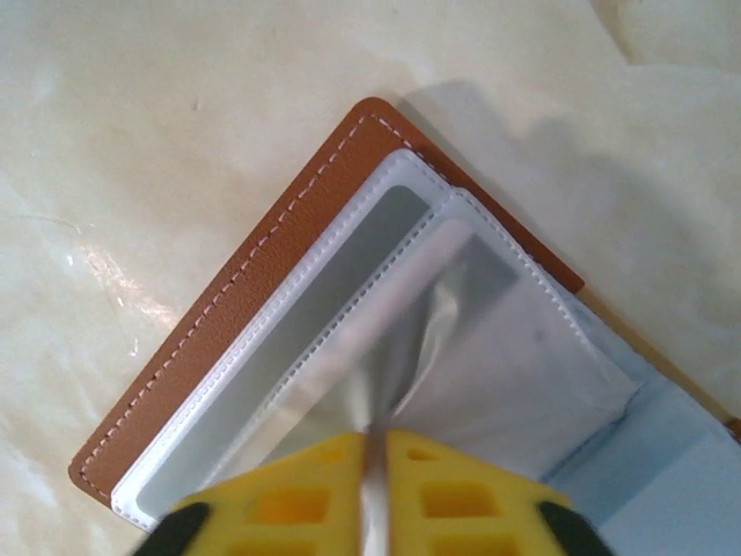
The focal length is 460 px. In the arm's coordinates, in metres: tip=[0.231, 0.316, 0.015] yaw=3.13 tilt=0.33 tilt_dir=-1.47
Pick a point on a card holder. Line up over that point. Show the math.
Card holder: pixel (220, 336)
Spot straight below the gripper: (374, 436)
Gap right in the picture ~ -0.031 m
Gap up in the picture ~ 0.024 m
Picture right, in the arm's axes = (cos(yaw), sin(yaw)) = (cos(3.13), sin(3.13)) = (-1.000, 0.012)
Picture up, in the arm's axes = (-sin(yaw), cos(yaw)) = (-0.012, -1.000)
Move = gap right * picture right + gap up * picture up = -0.031 * (-1.000, 0.012) + 0.024 * (-0.012, -1.000) = (0.031, -0.024) m
Target = tip + move = (0.231, 0.316) + (0.031, -0.024) = (0.262, 0.292) m
Length of the move = sqrt(0.031**2 + (-0.024)**2) = 0.039 m
Lined up before the move (within 0.02 m)? 0.039 >= 0.02, so no
